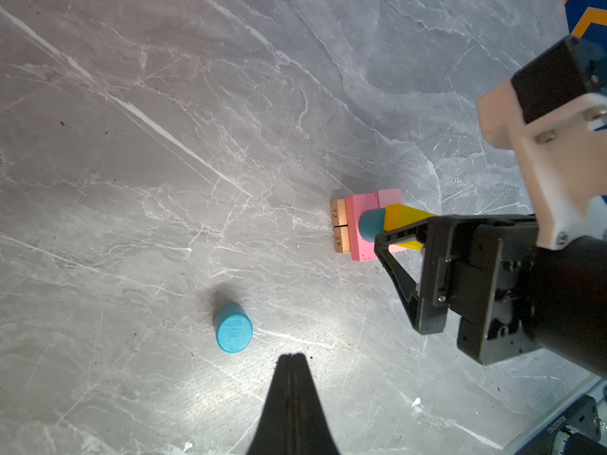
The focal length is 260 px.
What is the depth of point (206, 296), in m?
0.223
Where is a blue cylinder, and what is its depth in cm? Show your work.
Pixel: (231, 323)
Endpoints: (215, 331), (252, 324)
Apparent span = sqrt((252 - 215)^2 + (331 - 324)^2) = 38 px
True span: about 2.8 cm
Distance = focal length * true span / apparent span = 260 * 2.8 / 38 = 19.2 cm
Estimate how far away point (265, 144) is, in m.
0.246
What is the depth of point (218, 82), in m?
0.233
